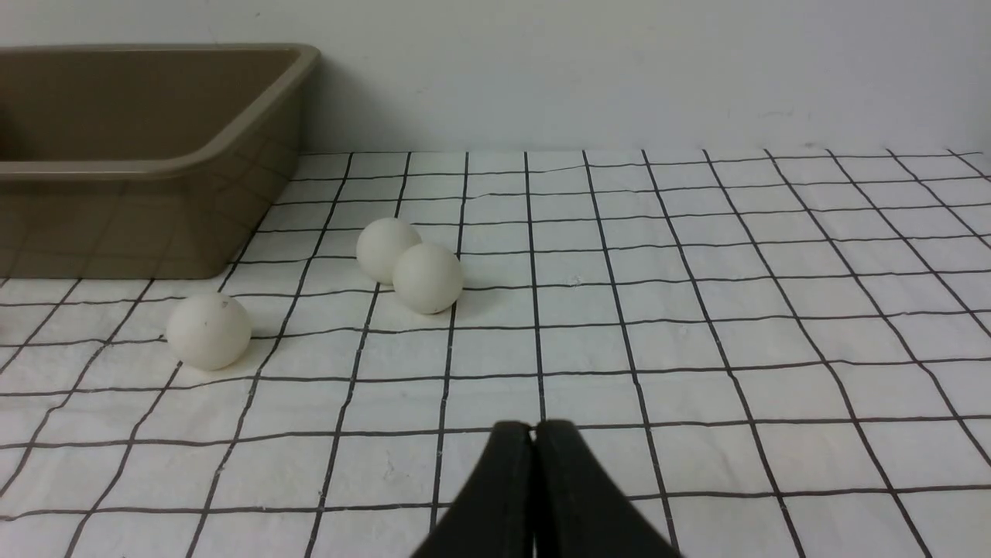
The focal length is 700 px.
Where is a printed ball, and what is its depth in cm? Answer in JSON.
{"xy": [387, 237], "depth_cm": 42.2}
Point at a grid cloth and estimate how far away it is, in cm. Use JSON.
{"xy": [724, 304], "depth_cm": 40.5}
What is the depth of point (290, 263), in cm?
46.4
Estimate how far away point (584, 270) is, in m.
0.442
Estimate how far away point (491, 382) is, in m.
0.358
